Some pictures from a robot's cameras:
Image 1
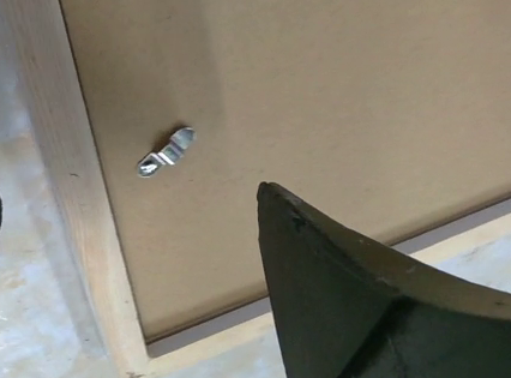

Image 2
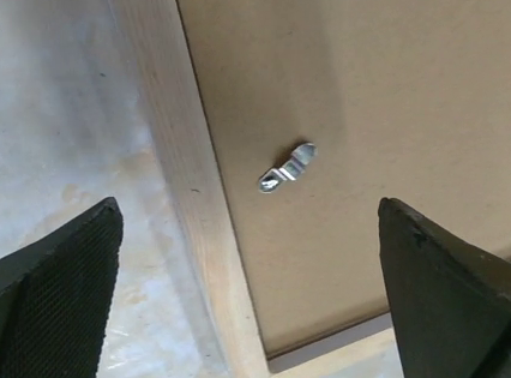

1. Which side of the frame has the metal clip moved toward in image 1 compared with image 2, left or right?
left
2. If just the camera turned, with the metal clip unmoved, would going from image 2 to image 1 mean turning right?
yes
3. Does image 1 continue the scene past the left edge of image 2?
no
